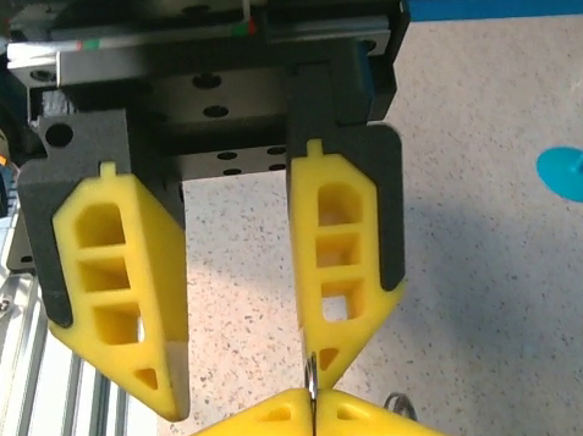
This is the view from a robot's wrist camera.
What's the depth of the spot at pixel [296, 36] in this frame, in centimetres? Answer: 11.8
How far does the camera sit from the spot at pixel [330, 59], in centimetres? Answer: 11.6
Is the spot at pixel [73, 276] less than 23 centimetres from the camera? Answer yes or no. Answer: Yes.
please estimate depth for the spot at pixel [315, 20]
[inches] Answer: 4.7
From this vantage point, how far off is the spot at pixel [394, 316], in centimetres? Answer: 37.7
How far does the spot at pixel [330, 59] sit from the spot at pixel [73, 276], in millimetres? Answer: 79
